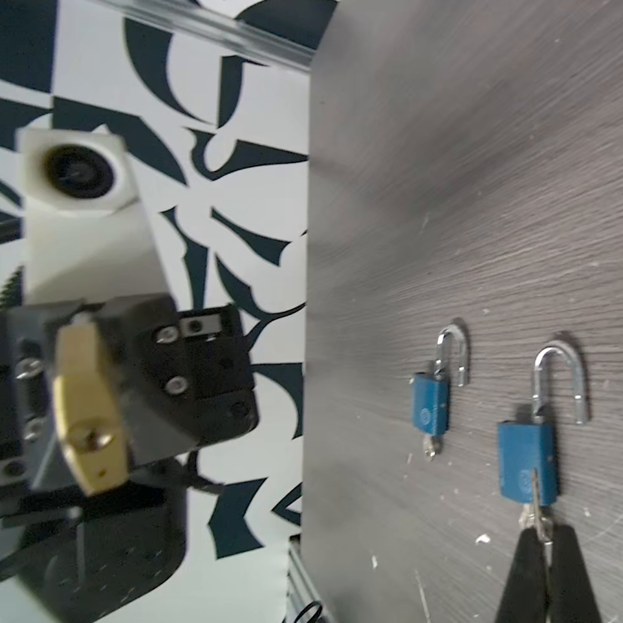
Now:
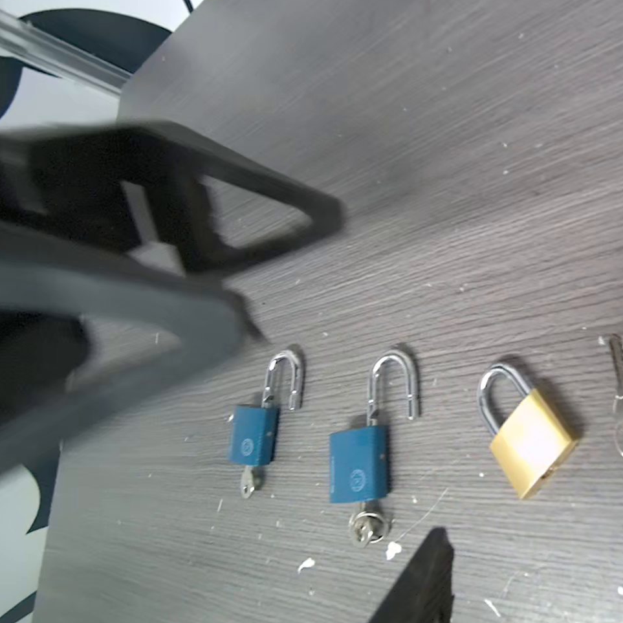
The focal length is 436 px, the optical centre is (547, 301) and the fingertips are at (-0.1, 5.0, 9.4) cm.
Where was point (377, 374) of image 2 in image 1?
[540, 366]
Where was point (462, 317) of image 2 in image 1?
out of view
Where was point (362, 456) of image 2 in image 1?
[529, 456]
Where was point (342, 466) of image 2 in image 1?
[510, 461]
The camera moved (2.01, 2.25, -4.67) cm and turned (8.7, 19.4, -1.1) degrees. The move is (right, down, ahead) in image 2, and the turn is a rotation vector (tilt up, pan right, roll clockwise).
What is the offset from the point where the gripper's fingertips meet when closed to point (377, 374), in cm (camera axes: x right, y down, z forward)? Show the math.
Same point in image 1: (540, 366)
Lens distortion: small
Corrected for the turn = (540, 366) rotated by (-8.7, -19.4, 1.1) degrees = (380, 442)
Disparity in y = 442 - 374 = 68 px
Pixels from centre = 442 - 301 = 141 px
Depth = (focal length * move down - pixels from centre * move ahead) / disparity = (436 * 2.25 - 141 * (-4.67)) / 68 = (981 - (-658.47)) / 68 = 1639.47 / 68 = 24.1 cm
Right of the camera ≈ -9.4 cm
Down from the camera ≈ 3.7 cm
From the fingertips = (right, down, depth) - fingertips = (-9.4, 3.7, 24.1) - (-0.1, 5.0, 9.4) = (-9.3, -1.3, 14.7) cm
Would closing now pinch that exact spot? no
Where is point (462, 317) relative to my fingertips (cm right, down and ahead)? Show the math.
Same point in image 1: out of view, so can't triangulate
Depth by eye ≈ 22.4 cm
Right of the camera = (x - centre x) * depth / focal length = (462 - 547) * 22.4 / 436 = -4.4 cm
Down from the camera = (y - centre y) * depth / focal length = (317 - 301) * 22.4 / 436 = 0.8 cm
From the fingertips = (right, down, depth) - fingertips = (-4.4, 0.8, 22.4) - (-0.1, 5.0, 9.4) = (-4.3, -4.2, 13.0) cm
Would closing now pinch that exact spot? no
